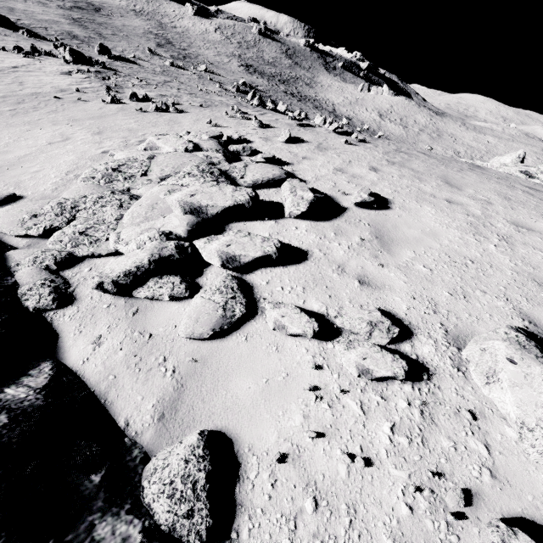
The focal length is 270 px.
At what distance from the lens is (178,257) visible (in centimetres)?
402

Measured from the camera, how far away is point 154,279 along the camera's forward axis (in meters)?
3.77

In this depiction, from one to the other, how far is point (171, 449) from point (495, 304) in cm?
421

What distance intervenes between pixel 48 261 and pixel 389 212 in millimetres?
6154

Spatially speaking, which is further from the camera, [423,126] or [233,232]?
[423,126]

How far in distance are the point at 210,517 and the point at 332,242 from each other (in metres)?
3.83

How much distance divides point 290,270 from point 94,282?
8.78 ft

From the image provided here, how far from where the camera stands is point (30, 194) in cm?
607

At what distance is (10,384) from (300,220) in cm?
455

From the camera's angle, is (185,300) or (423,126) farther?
(423,126)

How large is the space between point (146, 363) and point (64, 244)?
2863mm

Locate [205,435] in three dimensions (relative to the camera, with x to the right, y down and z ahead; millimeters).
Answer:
(-572, 1428, 2361)

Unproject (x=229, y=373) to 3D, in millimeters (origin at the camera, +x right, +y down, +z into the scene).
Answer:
(-448, 1091, 2896)

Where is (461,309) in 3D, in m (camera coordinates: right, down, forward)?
(2.46, 0.49, 3.52)

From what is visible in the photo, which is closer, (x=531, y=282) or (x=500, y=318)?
(x=500, y=318)

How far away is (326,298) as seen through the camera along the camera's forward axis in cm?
366

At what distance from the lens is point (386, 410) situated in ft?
8.48

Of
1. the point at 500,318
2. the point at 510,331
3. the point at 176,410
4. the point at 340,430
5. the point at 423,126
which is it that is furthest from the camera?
the point at 423,126

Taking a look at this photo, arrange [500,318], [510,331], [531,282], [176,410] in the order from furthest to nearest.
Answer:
[531,282] > [500,318] > [510,331] > [176,410]

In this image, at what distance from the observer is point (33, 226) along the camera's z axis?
15.8ft

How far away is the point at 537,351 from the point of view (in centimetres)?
267

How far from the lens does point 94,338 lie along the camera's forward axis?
3252mm

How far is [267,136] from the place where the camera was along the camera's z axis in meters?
10.3
